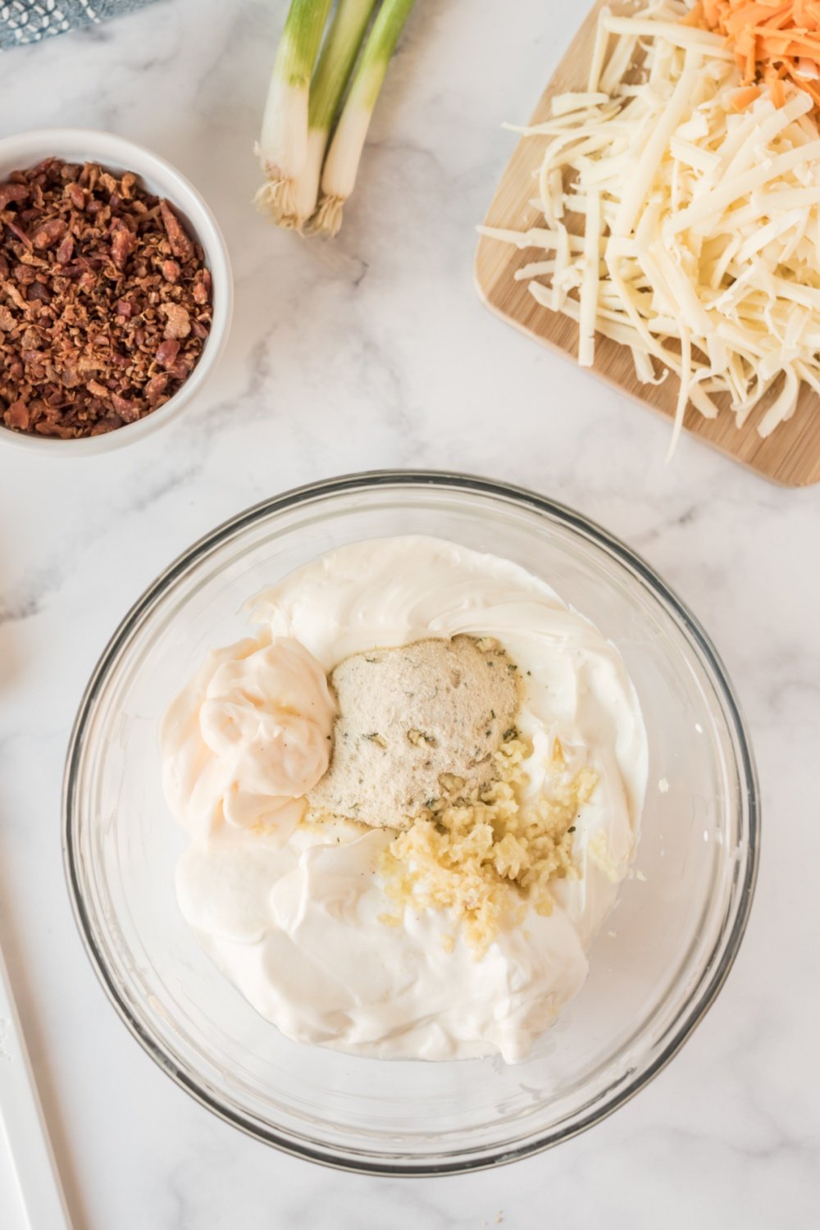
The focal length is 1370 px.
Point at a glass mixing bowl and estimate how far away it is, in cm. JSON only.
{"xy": [630, 949], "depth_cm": 46.0}
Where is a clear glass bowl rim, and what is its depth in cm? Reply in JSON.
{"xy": [579, 529], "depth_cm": 44.6}
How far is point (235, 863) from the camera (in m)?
0.424
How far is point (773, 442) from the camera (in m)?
0.469
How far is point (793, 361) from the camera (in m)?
0.455
